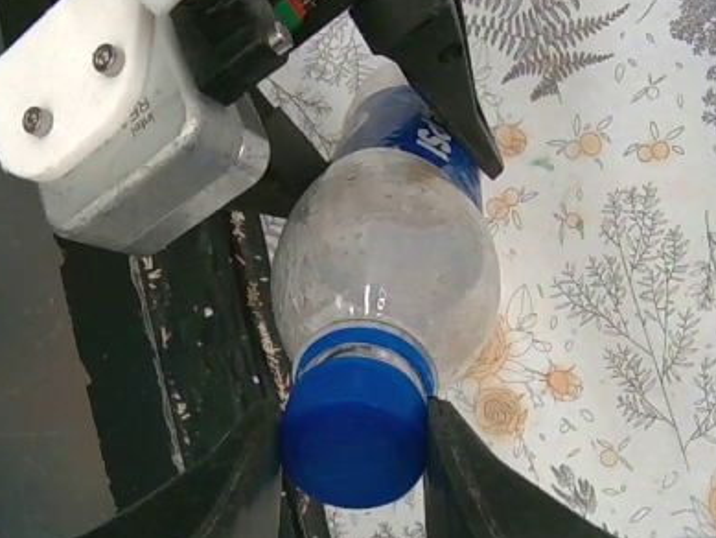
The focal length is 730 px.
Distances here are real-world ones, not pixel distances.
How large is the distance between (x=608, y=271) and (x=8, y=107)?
327mm

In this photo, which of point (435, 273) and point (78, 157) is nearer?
point (78, 157)

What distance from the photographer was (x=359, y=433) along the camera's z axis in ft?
0.428

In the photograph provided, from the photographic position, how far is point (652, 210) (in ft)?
1.289

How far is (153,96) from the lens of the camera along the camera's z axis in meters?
0.132

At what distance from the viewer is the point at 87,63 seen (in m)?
0.136

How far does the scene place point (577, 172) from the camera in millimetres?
404

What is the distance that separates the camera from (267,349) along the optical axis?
45.3 centimetres

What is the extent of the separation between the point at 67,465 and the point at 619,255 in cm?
37.1

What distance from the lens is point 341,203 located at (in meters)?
0.188

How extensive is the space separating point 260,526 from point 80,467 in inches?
17.16

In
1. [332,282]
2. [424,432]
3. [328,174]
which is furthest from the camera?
[328,174]

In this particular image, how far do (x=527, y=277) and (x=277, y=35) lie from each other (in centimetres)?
30.2

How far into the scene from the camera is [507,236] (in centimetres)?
41.1

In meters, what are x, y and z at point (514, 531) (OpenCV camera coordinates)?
(0.018, 0.030, 0.080)

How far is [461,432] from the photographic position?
0.398ft

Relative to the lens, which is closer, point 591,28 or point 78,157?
point 78,157

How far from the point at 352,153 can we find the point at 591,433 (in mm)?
254

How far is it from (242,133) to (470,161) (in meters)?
0.136

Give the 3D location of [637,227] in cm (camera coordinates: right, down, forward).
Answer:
(15.2, -2.2, 39.4)

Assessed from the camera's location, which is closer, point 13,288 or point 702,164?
point 702,164

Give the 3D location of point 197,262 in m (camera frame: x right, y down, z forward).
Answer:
(-0.101, -0.004, 0.460)

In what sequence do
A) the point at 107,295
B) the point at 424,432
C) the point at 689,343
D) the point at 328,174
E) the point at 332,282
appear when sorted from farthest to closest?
the point at 107,295 → the point at 689,343 → the point at 328,174 → the point at 332,282 → the point at 424,432
